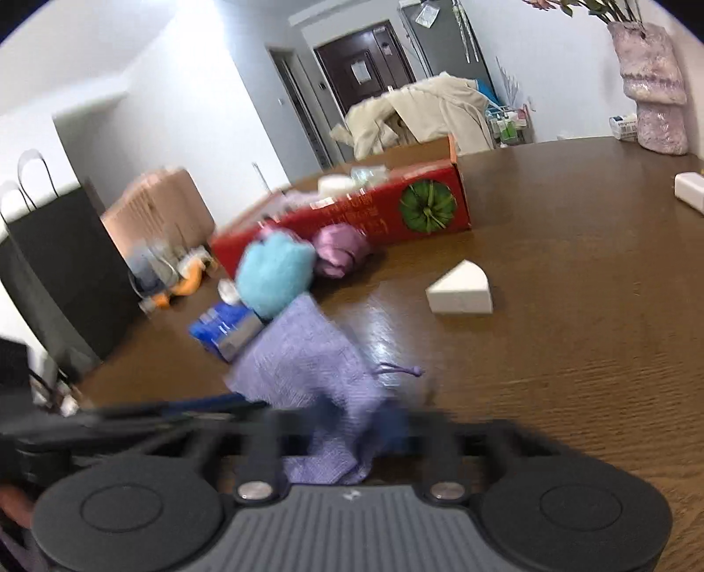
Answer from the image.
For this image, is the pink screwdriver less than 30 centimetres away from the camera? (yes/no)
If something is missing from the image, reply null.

null

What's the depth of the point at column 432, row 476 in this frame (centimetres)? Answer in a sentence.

The camera sees the point at column 432, row 476 at a depth of 6.0 centimetres.

